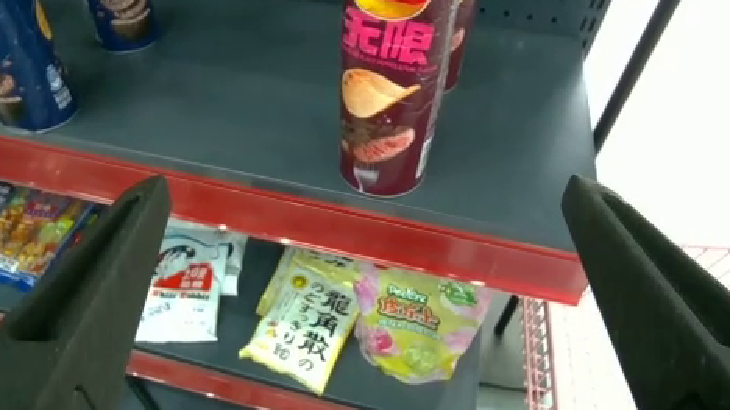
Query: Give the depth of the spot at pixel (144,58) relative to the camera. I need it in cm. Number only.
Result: 49.9
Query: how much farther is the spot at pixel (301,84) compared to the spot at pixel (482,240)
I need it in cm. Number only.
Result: 10.9
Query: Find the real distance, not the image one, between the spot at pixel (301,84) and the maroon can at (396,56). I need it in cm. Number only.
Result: 20.1
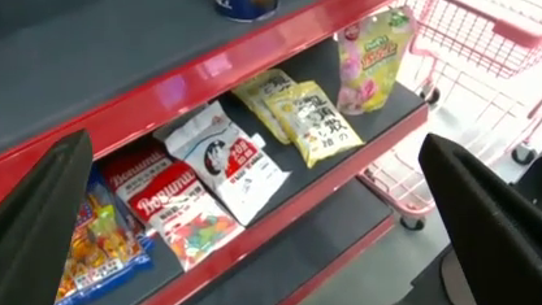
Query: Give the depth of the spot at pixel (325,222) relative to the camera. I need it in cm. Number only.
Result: 120.9
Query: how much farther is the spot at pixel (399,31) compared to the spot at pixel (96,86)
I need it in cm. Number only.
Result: 50.5
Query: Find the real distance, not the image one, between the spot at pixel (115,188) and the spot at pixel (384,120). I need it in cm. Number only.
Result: 56.4
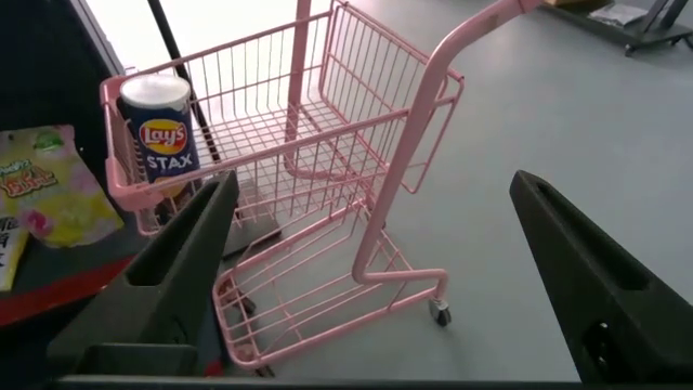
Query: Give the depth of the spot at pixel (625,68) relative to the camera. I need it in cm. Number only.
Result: 213.3
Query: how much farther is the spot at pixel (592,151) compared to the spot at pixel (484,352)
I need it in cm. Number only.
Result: 62.3
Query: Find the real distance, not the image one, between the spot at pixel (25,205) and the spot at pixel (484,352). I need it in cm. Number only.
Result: 107.1
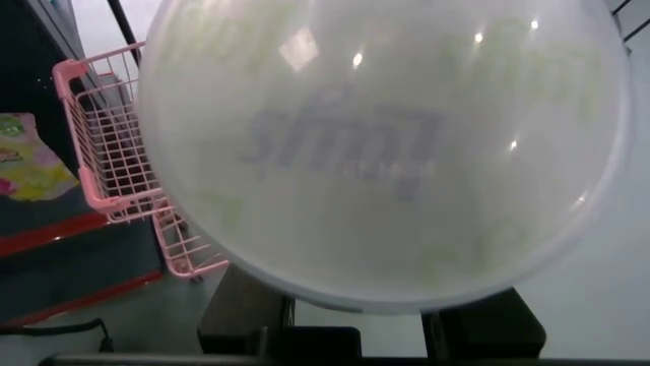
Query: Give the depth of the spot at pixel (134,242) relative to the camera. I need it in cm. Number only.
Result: 106.6
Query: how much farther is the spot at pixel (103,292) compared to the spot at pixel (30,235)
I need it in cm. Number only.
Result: 32.6
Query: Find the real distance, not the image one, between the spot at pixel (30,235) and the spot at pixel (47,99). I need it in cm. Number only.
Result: 29.0
